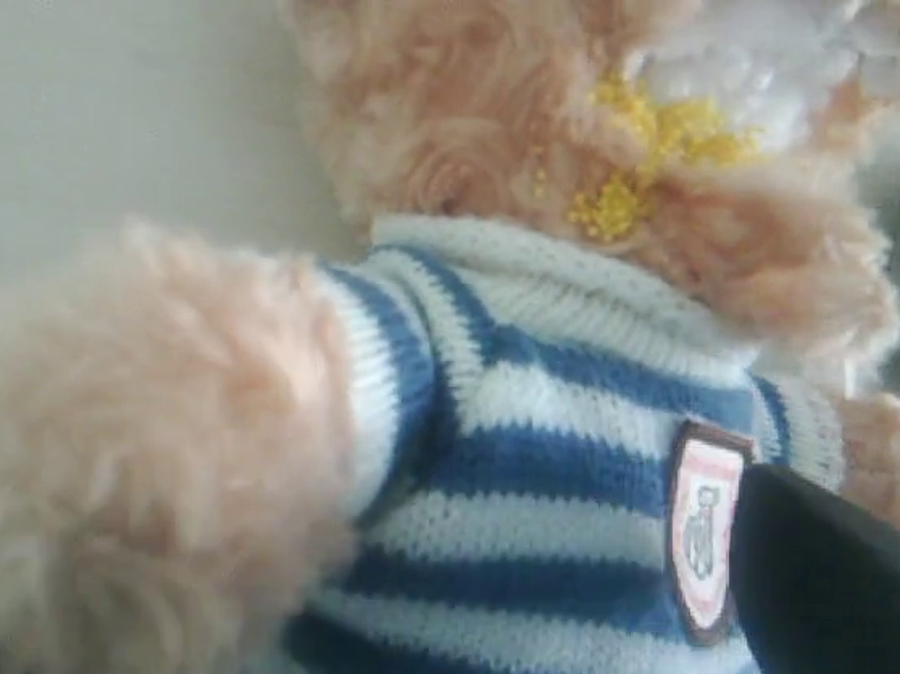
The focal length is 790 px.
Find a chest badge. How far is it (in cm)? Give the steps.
Location: (707, 523)
Edge pixels: (689, 631), (717, 426)
Size in the image = √((717 - 689)² + (631 - 426)²) = 207 px
Real size ≈ 3.4 cm
Distance from the camera = focal length × real size / size in the image = 790 × 3.4 / 207 = 13.0 cm
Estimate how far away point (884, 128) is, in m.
0.166
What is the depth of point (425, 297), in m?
0.115
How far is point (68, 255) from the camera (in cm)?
17.4
